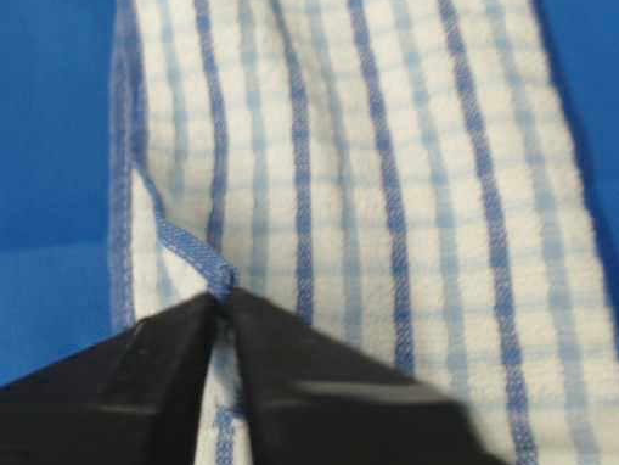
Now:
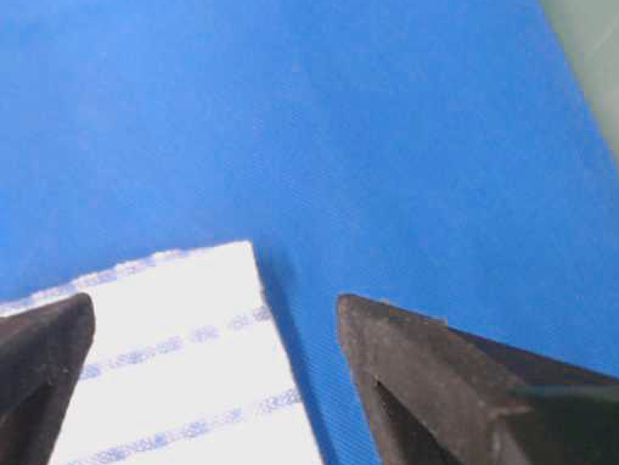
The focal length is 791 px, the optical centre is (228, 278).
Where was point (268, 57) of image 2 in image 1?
out of view
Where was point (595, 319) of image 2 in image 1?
out of view
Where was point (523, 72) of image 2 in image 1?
out of view
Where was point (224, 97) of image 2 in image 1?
out of view
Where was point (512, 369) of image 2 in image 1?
on the gripper
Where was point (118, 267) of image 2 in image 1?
out of view
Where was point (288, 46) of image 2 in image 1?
out of view
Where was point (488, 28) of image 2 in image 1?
out of view
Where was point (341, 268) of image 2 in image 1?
out of view
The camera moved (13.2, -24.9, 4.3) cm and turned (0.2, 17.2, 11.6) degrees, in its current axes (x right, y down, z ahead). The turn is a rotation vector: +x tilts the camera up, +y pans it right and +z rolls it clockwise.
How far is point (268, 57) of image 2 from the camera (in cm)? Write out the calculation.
Same point in image 1: out of view, so can't triangulate
Depth ≈ 28.7 cm
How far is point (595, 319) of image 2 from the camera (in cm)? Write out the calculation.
Same point in image 1: out of view, so can't triangulate
Depth ≈ 25.9 cm
